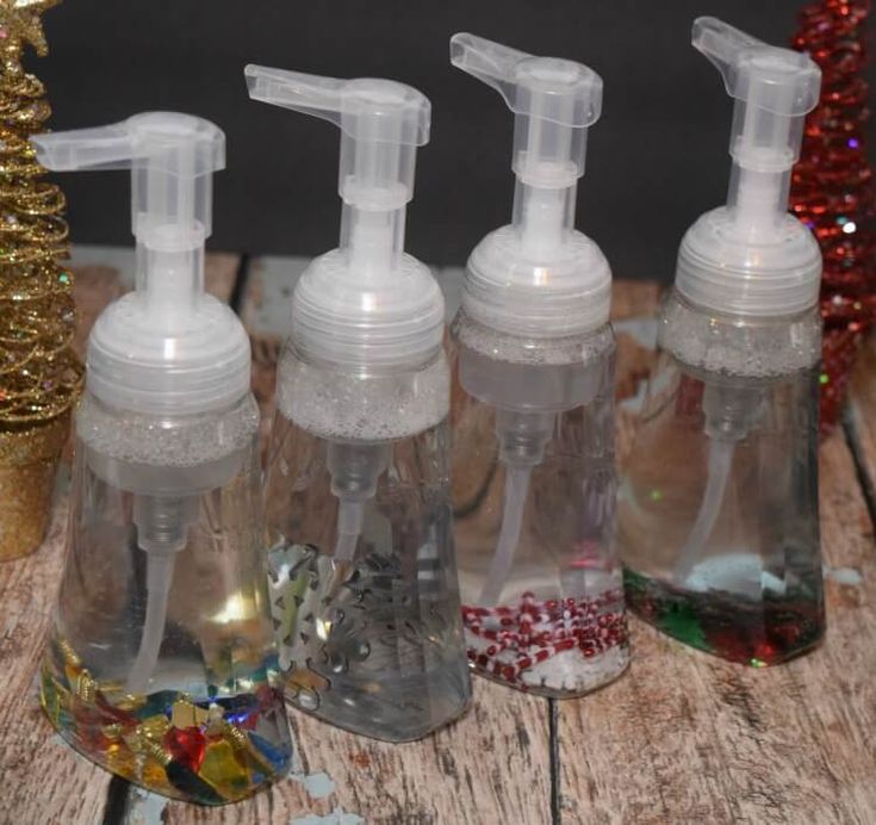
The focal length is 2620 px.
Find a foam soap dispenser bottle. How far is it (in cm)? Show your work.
Position in the image: (167, 503)
Opposite edges: (153, 112), (176, 794)
Size in the image = sqrt((176 - 153)**2 + (794 - 112)**2) = 682 px
Physical size ~ 16.9 cm
Distance = focal length * physical size / size in the image = 2620 * 16.9 / 682 = 64.9 cm
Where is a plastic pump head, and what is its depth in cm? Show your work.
Position in the image: (544, 200)
Opposite edges: (532, 55), (546, 336)
Size in the image = sqrt((546 - 532)**2 + (336 - 55)**2) = 281 px
Physical size ~ 7.2 cm
Distance = focal length * physical size / size in the image = 2620 * 7.2 / 281 = 67.1 cm
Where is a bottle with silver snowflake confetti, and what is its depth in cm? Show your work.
Position in the image: (366, 442)
Opposite edges: (356, 80), (380, 738)
Size in the image = sqrt((380 - 356)**2 + (738 - 80)**2) = 658 px
Physical size ~ 16.8 cm
Distance = focal length * physical size / size in the image = 2620 * 16.8 / 658 = 66.9 cm
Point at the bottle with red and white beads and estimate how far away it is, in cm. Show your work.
Position in the image: (536, 407)
Opposite edges: (532, 59), (541, 693)
Size in the image = sqrt((541 - 532)**2 + (693 - 59)**2) = 634 px
Physical size ~ 16.9 cm
Distance = focal length * physical size / size in the image = 2620 * 16.9 / 634 = 69.8 cm
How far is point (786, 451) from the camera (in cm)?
71.8
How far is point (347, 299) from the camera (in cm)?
64.0
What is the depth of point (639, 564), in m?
0.745
